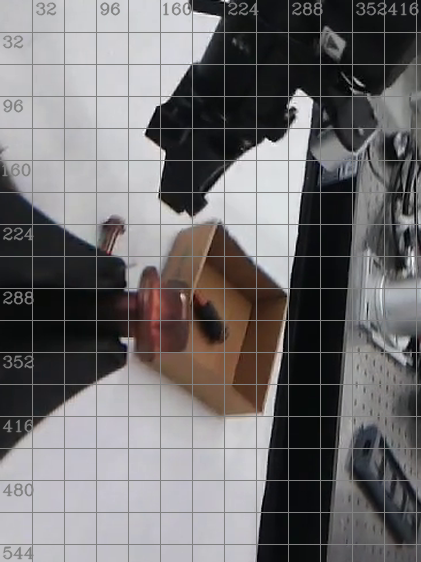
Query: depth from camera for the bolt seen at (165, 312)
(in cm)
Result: 10.9 centimetres
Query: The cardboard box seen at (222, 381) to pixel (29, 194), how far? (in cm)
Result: 23.6 centimetres
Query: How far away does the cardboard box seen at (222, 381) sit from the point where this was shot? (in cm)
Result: 53.6 centimetres
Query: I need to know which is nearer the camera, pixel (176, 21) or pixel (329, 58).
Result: Pixel (329, 58)
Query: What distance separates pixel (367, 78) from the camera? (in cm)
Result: 31.6 centimetres
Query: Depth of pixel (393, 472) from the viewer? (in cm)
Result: 80.4 centimetres
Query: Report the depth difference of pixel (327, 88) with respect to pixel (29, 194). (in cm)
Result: -13.7 centimetres
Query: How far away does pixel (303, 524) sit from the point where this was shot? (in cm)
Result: 68.5 centimetres
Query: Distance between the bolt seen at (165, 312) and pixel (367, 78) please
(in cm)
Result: 25.7 centimetres
